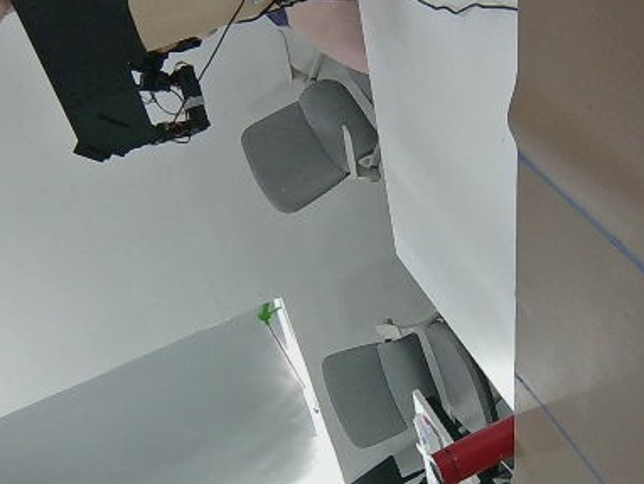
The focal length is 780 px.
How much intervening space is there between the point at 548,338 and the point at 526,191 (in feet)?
0.680

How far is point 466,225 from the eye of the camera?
1.363 metres

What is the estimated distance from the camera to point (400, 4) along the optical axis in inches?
49.86

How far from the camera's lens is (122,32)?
1241 mm

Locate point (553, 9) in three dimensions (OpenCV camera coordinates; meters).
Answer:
(0.202, -0.202, 0.676)

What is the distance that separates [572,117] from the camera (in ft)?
2.334

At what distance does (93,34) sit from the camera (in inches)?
48.28

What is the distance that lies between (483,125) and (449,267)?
1.478 ft

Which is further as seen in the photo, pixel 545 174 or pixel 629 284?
pixel 545 174

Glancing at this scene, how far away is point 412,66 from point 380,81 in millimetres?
177

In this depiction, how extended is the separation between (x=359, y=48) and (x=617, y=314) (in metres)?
0.942

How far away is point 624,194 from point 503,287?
2.115 ft

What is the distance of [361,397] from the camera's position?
10.403 feet

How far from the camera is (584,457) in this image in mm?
992

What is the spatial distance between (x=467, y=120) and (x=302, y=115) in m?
1.654

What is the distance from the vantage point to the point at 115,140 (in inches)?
53.19

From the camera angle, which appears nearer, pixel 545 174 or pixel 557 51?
pixel 557 51

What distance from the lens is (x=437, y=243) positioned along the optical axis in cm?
155.3

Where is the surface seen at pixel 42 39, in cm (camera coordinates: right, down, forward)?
(-40.6, -29.5, 120.3)

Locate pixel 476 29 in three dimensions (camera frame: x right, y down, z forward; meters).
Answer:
(0.209, -0.286, 1.057)
